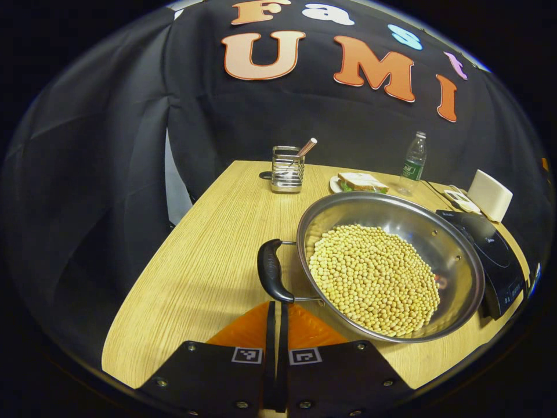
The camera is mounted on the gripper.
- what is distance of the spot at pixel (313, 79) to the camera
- 0.500 meters
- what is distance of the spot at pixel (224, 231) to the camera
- 0.292 meters
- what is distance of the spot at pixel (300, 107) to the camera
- 0.582 meters
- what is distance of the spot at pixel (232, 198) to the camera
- 0.393 meters
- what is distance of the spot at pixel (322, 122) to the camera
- 0.608 meters
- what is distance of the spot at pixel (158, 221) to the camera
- 0.617 meters
